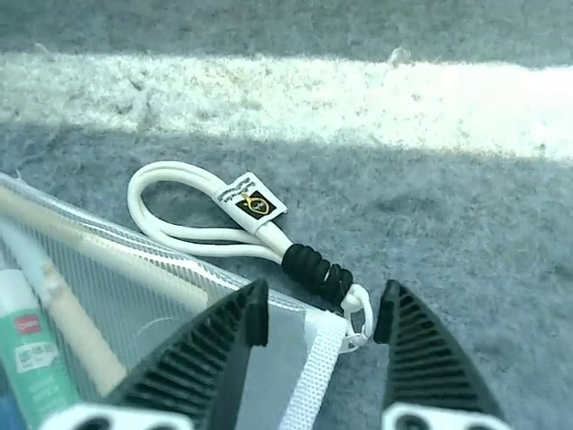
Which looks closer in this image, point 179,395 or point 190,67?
point 179,395

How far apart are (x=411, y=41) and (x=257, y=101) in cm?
10.7

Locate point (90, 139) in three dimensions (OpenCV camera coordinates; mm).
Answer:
(-113, -42, 221)

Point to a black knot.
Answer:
(313, 265)

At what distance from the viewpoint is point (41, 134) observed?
222mm

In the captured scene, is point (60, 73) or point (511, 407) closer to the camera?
point (511, 407)

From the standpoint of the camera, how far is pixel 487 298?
189mm

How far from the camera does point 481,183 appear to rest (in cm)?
21.4

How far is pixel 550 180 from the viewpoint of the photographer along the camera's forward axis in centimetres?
21.6

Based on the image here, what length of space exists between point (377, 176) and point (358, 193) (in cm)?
1.5

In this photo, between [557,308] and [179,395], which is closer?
[179,395]

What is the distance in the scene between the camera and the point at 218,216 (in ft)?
0.671

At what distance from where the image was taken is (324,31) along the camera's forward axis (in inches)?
10.11

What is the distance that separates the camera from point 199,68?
0.243m

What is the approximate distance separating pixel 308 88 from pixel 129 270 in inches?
5.58

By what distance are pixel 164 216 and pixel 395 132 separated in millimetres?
133

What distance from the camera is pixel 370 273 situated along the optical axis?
0.634ft

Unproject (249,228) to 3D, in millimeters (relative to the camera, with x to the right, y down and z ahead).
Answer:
(-24, 6, 197)
